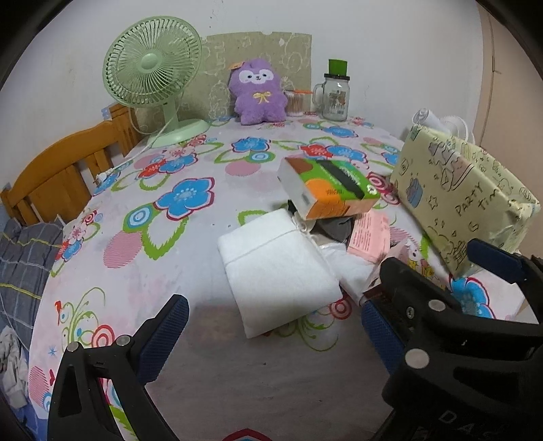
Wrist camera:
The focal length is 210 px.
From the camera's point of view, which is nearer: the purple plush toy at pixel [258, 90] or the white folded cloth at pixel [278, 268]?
The white folded cloth.
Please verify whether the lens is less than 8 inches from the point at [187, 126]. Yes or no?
No.
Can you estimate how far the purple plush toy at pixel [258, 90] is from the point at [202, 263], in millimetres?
Around 460 millimetres.
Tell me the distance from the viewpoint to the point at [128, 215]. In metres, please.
Around 0.226 metres.
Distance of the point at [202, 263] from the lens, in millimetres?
Around 173 millimetres.
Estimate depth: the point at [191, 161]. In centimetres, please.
Around 32.3 centimetres.
